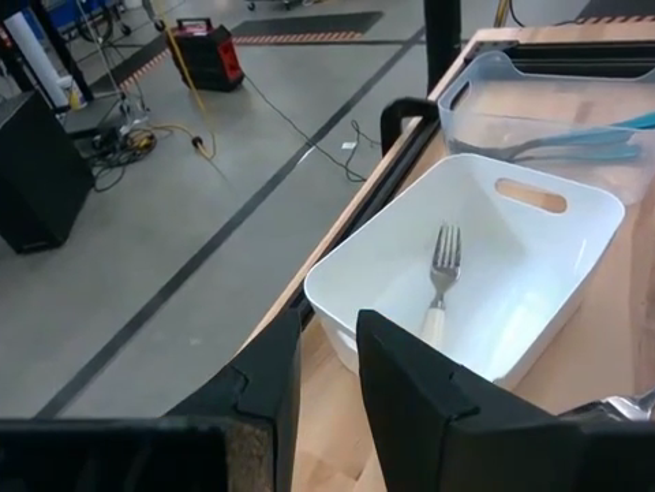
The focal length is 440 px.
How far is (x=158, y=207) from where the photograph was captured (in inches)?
83.71

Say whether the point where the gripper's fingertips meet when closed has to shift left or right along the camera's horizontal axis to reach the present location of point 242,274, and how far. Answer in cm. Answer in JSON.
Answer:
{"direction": "left", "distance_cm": 32.9}

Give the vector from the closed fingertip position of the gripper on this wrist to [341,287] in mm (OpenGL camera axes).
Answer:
(10, -12, -233)

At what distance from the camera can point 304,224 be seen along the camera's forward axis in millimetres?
1806

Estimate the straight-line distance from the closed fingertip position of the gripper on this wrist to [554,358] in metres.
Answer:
0.273

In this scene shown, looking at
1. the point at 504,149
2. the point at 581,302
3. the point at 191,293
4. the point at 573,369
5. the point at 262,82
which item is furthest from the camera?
the point at 262,82

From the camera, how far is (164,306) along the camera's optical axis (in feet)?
5.315

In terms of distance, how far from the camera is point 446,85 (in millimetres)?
626

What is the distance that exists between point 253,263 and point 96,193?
4.028 ft

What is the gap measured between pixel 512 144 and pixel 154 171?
2.245 metres

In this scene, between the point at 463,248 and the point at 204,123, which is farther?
the point at 204,123

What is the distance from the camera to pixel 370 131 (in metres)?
2.222

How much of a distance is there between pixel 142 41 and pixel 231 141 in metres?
2.505

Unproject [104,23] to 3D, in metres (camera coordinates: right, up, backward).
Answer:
(-2.103, 2.093, -3.980)

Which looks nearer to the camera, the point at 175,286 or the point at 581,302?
the point at 581,302

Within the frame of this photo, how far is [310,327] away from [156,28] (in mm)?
4842

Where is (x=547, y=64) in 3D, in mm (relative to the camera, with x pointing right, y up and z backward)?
(282, 233, -593)

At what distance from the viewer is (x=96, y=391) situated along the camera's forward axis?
54.85 inches

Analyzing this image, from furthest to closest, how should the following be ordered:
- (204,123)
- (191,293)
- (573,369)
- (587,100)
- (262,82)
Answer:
1. (262,82)
2. (204,123)
3. (191,293)
4. (587,100)
5. (573,369)

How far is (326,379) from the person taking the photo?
13.44 inches

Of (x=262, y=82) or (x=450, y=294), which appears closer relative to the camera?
(x=450, y=294)

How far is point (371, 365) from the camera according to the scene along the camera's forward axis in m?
0.087

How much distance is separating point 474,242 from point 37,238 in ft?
7.156

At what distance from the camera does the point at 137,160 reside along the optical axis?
2520mm

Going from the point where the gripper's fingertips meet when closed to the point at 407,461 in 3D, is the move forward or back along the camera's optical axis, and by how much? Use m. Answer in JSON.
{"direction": "back", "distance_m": 0.038}

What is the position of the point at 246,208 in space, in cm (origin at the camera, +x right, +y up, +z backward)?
(-37.0, 16.9, -197.4)

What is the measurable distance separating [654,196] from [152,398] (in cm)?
135.3
